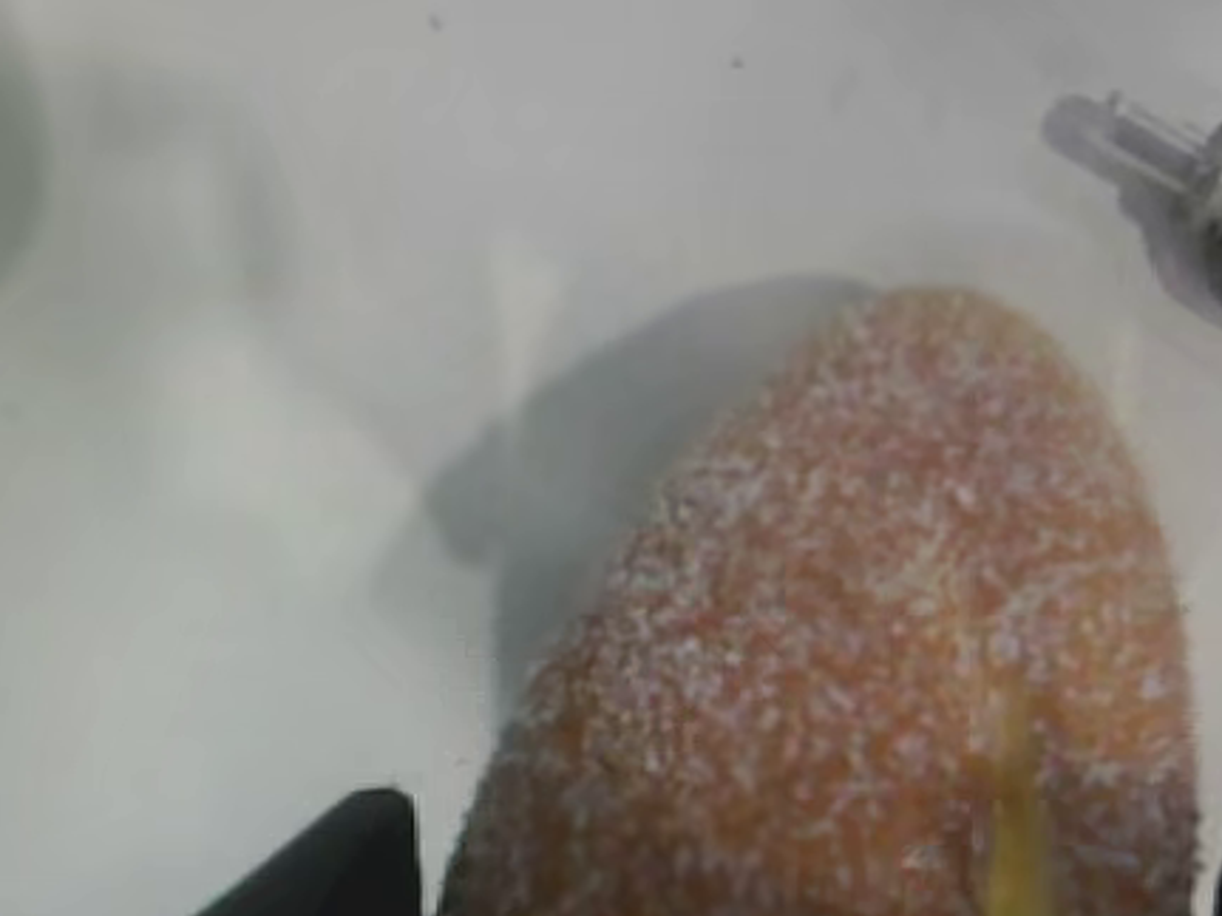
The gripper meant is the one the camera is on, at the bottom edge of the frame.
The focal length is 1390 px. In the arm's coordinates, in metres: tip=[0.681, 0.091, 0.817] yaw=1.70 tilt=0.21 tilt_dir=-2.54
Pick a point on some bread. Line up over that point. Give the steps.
Bread: pixel (834, 798)
Going straight down, the gripper lands at: (819, 888)
Gap right in the picture ≈ 0.003 m
Gap up in the picture ≈ 0.016 m
Picture right, in the arm's axes = (cos(yaw), sin(yaw)) = (cos(1.70), sin(1.70)) = (-0.129, 0.992)
Picture up, in the arm's axes = (-sin(yaw), cos(yaw)) = (-0.992, -0.129)
Move = gap right × picture right + gap up × picture up = 0.003 × (-0.129, 0.992) + 0.016 × (-0.992, -0.129) = (-0.016, 0.001) m
Goal = tip + move = (0.681, 0.091) + (-0.016, 0.001) = (0.665, 0.092) m
Length of the move = √((-0.016)² + 0.001²) = 0.016 m
Lined up before the move (within 0.02 m)? 0.016 < 0.02, so yes
